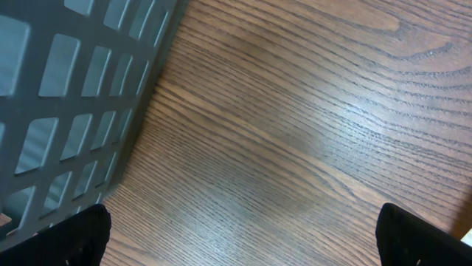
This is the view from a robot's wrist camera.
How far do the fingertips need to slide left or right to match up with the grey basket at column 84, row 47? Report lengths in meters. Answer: Left by 0.078 meters.
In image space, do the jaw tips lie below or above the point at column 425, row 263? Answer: Above.
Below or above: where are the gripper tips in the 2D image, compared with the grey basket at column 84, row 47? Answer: Below.
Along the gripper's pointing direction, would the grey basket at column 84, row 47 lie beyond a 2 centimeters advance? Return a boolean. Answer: True
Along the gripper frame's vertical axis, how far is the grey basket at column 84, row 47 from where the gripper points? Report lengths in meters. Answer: Up by 0.058 meters.
